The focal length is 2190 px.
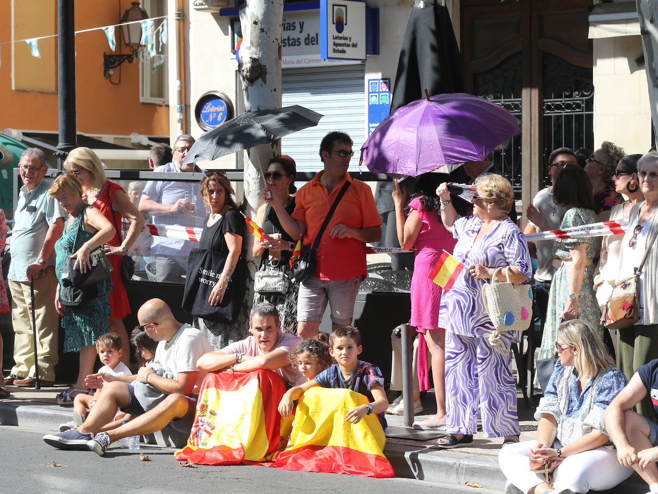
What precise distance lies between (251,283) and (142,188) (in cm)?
337

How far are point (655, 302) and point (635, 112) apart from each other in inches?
464

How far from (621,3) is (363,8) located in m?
5.68

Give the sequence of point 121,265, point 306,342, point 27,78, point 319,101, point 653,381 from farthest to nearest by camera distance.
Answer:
point 27,78 > point 319,101 > point 121,265 > point 306,342 > point 653,381

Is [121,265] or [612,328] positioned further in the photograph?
[121,265]

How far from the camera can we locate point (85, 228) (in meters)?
17.6

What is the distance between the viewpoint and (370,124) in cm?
2939

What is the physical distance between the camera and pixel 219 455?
1426 centimetres

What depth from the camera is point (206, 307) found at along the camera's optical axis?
657 inches

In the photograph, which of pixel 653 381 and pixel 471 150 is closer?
pixel 653 381

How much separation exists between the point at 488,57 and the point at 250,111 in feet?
37.5

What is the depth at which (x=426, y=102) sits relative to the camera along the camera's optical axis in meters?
15.9

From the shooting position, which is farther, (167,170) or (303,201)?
(167,170)

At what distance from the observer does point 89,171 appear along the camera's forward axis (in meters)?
17.8

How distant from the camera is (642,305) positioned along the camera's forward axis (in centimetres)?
1341

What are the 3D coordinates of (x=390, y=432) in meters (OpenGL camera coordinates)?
(0.42, -1.25, -14.79)

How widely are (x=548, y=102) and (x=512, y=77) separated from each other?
2.50 ft

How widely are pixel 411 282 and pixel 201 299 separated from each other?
192cm

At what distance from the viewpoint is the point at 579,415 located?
12325mm

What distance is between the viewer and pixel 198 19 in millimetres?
32818

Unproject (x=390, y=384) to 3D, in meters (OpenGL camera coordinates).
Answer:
(0.48, -1.07, -17.06)

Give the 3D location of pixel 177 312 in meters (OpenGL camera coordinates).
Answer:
(-1.36, -0.59, -19.63)

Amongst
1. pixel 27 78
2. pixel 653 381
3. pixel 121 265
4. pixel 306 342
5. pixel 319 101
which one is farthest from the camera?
pixel 27 78
